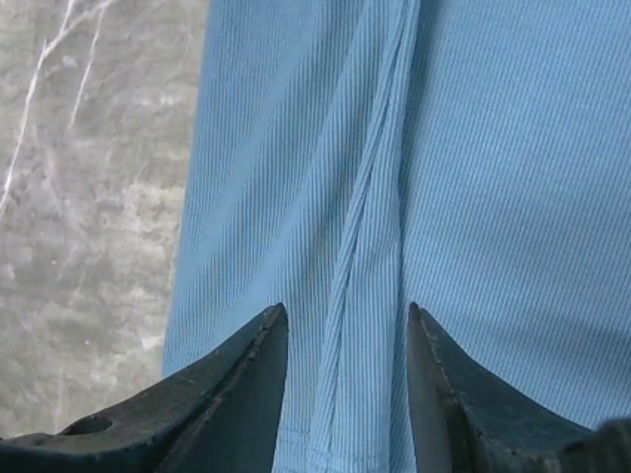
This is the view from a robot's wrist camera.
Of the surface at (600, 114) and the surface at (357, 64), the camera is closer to the surface at (600, 114).
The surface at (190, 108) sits 255 mm from the camera.
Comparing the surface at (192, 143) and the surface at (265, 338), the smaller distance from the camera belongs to the surface at (265, 338).
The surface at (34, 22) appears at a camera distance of 290 mm.
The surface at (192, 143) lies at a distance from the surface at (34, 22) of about 107 mm.
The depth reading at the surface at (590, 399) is 193 mm.
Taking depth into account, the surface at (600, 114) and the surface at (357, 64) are 84 mm apart.
